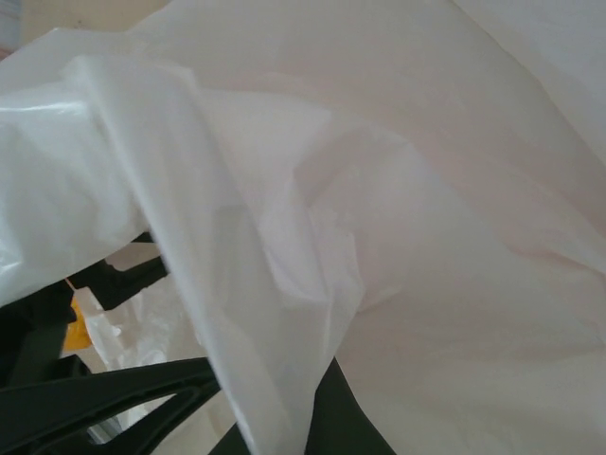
(1) Compute the depth of point column 370, row 304 in camera coordinates. Give it in inches. Round it. Tell me briefly.
Solution: It's about 9 in away.
(2) Compute the depth of point column 240, row 33 in camera coordinates. Give it in inches. Round it. Tell me briefly.
Solution: It's about 12 in away.
(3) Compute the depth of point column 406, row 45 in camera coordinates. Give it in inches. Round it. Tell me briefly.
Solution: It's about 9 in away.
(4) Compute the depth of point column 483, row 63 in camera coordinates. Give it in inches. Round it. Tell me briefly.
Solution: It's about 8 in away.
(5) Compute the depth of point column 462, row 406 in camera coordinates. Give it in inches. Round it. Tell me briefly.
Solution: It's about 8 in away.
(6) Compute the depth of point column 584, row 49 in camera coordinates. Give it in inches. Round it. Tell me briefly.
Solution: It's about 7 in away.
